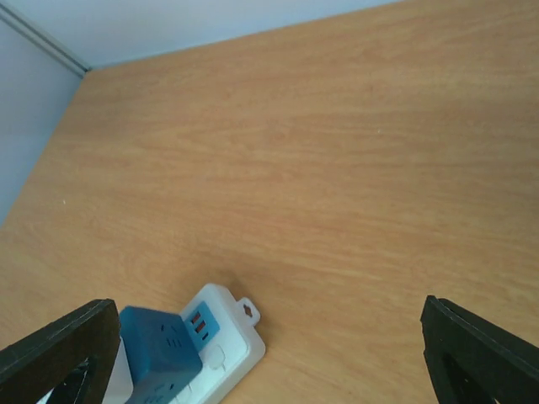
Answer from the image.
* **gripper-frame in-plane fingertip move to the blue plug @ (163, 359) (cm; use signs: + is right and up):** -7.8, -14.0
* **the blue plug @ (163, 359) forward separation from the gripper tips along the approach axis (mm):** 95
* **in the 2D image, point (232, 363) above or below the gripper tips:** below
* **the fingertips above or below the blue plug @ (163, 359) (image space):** above
